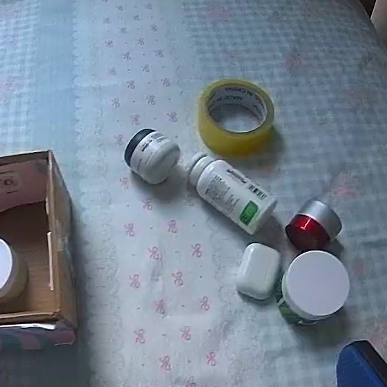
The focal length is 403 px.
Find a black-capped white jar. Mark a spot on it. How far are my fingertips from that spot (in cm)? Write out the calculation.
Where the fingertips would meet: pixel (168, 341), depth ≈ 12.9 cm
Black-capped white jar: pixel (153, 154), depth ≈ 43.9 cm
Forward = object depth − fingertip depth = 43.9 − 12.9 = 31.0 cm
Right of the fingertips ≈ -1.4 cm
Down from the fingertips ≈ -12.0 cm
Distance = √(forward² + right² + down²) = √(31.0² + (-1.4)² + (-12.0)²) = 33.3 cm
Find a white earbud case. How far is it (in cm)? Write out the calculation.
Position in the image: (258, 271)
Opposite edges: (249, 297), (268, 246)
Span in the image = √((268 − 249)² + (297 − 246)²) = 54 px
True span ≈ 6.0 cm
Distance from the camera = focal length × true span / span in the image = 403 × 6.0 / 54 = 44.8 cm
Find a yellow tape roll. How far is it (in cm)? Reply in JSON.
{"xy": [237, 118], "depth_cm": 51.1}
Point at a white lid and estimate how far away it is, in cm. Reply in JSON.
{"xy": [315, 288], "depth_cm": 37.5}
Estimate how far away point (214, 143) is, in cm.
48.4
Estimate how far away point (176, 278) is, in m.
0.437
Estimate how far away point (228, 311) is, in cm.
42.1
